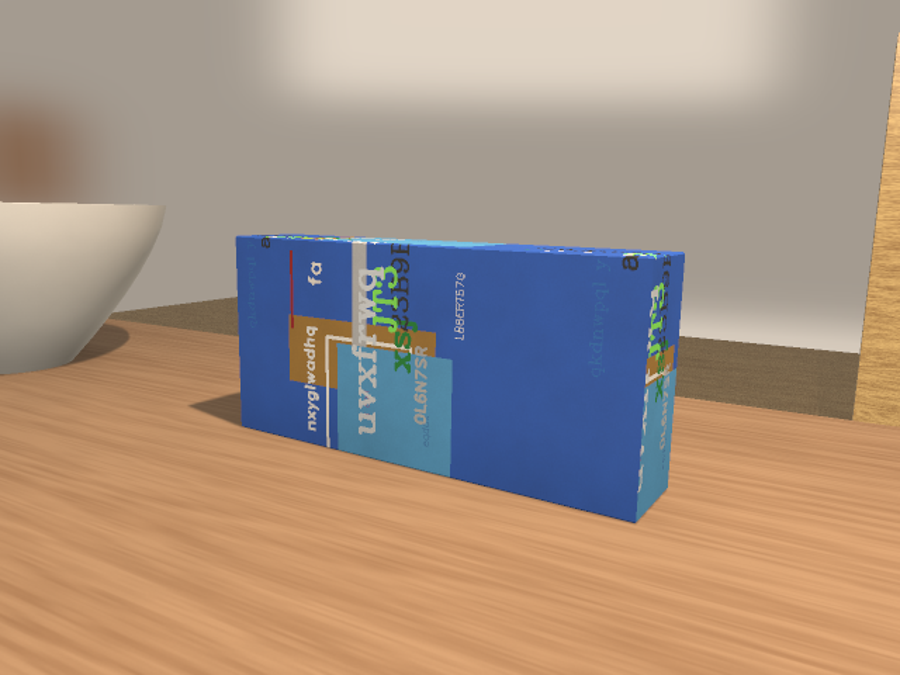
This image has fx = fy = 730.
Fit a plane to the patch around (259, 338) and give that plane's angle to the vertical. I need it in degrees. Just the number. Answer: 0
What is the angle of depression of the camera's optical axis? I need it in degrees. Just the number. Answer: 10
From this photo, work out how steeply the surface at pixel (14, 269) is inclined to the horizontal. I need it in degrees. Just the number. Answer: 61
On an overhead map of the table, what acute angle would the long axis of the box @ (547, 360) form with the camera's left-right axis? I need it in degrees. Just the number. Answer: 32
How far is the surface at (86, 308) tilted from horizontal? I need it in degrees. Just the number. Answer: 54
